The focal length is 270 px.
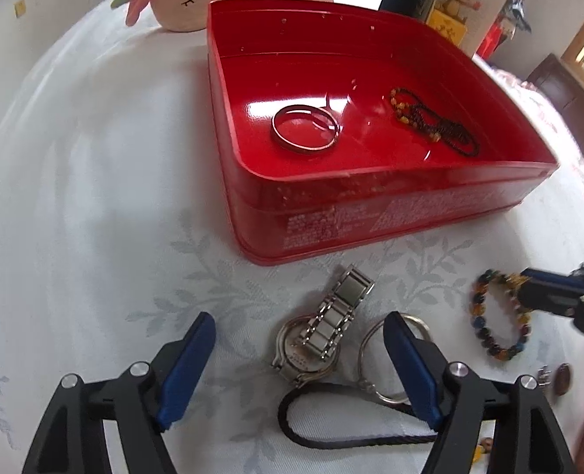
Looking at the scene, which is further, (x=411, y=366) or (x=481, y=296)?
(x=481, y=296)

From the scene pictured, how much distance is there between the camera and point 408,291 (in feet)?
0.455

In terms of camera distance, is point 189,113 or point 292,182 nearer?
point 292,182

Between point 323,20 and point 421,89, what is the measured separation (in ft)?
0.435

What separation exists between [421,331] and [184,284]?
129 millimetres

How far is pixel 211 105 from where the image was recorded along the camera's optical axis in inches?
7.26

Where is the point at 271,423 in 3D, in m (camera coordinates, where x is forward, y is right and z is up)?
(0.102, -0.010, -0.085)

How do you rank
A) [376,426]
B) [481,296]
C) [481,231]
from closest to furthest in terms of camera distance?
[376,426] < [481,296] < [481,231]

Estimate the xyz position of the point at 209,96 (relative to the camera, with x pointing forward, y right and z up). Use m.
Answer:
(0.189, -0.067, 0.114)

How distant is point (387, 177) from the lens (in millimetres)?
87

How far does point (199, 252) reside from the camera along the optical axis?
5.27 inches

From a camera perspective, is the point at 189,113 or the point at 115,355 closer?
the point at 115,355

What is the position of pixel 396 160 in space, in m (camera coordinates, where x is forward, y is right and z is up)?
(0.183, 0.077, 0.057)

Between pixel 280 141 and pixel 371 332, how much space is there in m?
0.129

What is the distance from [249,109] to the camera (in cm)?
18.6

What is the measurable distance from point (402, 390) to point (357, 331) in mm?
42

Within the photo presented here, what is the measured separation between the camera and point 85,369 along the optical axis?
9.7 cm

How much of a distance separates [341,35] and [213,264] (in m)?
0.268

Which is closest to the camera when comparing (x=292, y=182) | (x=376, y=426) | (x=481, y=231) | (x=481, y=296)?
(x=292, y=182)

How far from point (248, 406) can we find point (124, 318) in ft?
0.250

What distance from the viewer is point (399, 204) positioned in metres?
0.109

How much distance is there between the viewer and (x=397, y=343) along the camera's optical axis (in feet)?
0.308

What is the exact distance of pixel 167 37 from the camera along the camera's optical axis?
0.246 meters
